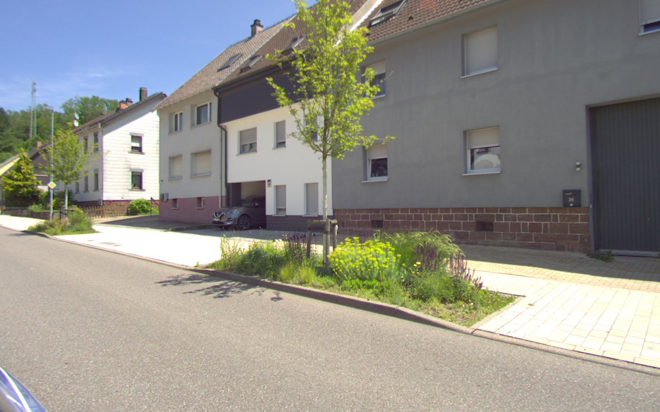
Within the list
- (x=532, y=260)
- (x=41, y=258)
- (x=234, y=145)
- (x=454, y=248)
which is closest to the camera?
(x=454, y=248)

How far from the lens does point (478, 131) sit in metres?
11.6

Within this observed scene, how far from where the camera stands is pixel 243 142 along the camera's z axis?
759 inches

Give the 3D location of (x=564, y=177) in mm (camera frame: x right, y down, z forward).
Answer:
(5847, -703, 9884)

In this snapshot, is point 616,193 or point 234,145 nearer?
point 616,193

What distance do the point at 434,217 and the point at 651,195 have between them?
531 centimetres

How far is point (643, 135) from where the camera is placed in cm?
926

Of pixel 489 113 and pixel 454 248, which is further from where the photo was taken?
pixel 489 113

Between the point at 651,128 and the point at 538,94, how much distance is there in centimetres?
256

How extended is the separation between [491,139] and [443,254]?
6332 millimetres

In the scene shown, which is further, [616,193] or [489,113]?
[489,113]

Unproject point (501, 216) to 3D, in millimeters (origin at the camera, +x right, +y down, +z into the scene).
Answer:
(4773, 270, 11035)

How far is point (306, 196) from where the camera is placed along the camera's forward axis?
16.3 meters

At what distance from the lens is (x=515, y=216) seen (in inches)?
424

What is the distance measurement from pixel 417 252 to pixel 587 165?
5808 mm

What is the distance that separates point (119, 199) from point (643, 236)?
33.7 meters

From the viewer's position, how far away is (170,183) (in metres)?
24.1

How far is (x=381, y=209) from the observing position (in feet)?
45.2

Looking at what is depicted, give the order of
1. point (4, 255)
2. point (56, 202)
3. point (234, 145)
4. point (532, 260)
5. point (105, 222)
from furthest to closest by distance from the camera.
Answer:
point (56, 202) > point (105, 222) > point (234, 145) > point (4, 255) > point (532, 260)

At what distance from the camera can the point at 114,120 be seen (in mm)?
32142

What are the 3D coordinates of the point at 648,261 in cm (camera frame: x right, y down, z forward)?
(667, 113, 833)

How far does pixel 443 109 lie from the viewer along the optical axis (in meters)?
12.0

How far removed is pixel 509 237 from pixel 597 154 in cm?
293
